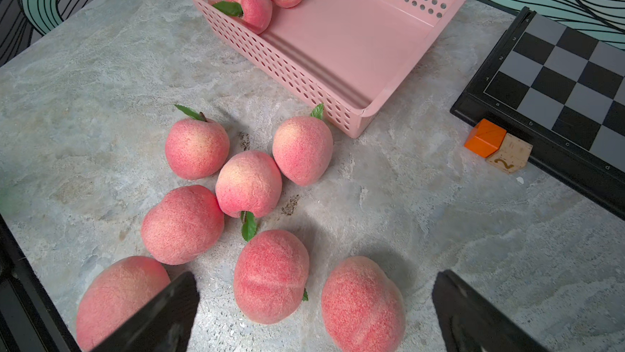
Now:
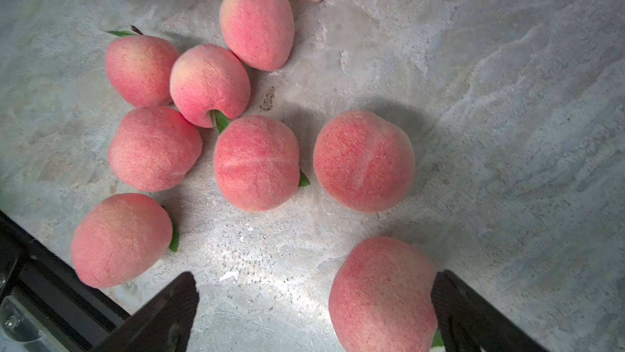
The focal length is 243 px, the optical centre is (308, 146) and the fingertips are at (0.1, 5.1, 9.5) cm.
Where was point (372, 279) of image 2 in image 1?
out of view
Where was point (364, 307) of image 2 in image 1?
out of view
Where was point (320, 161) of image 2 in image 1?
[330, 305]
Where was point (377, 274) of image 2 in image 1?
out of view
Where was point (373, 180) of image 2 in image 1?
[371, 343]
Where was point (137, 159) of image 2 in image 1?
[171, 239]
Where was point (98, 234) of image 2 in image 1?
[112, 302]
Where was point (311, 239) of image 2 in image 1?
out of view
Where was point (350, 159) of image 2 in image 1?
[357, 317]
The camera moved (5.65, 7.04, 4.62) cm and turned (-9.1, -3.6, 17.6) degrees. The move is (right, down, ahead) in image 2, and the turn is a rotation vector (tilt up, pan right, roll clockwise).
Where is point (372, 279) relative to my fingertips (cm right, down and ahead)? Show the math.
In image 1: out of view, so can't triangulate
Depth ≈ 15.4 cm
Right of the camera ≈ 4.0 cm
Down from the camera ≈ 7.9 cm
From the fingertips = (right, down, depth) - fingertips = (4.0, 7.9, 15.4) - (0.1, 5.1, 9.5) = (3.9, 2.8, 5.9) cm
If I closed now, would that point be between the fingertips? no
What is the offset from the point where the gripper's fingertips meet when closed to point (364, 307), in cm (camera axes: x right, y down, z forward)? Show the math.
In image 1: out of view, so can't triangulate
Depth ≈ 14.7 cm
Right of the camera ≈ 3.4 cm
Down from the camera ≈ 9.1 cm
From the fingertips = (right, down, depth) - fingertips = (3.4, 9.1, 14.7) - (0.1, 5.1, 9.5) = (3.3, 4.0, 5.2) cm
If I closed now, would that point be between the fingertips? no
